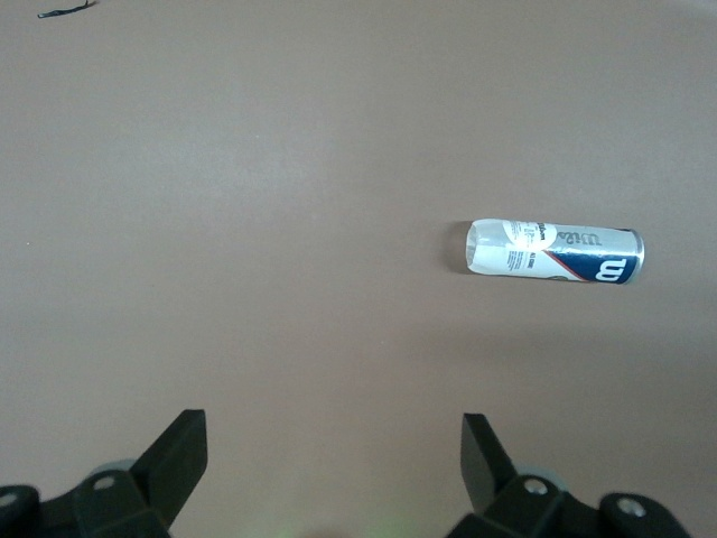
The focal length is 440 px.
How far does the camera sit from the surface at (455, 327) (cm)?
64.6

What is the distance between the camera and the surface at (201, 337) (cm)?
66.1

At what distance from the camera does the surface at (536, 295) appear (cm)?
63.6

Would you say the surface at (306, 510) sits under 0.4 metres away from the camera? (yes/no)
No

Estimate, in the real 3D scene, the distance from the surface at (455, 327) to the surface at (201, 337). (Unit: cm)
38.5

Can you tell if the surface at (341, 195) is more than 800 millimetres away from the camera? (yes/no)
No

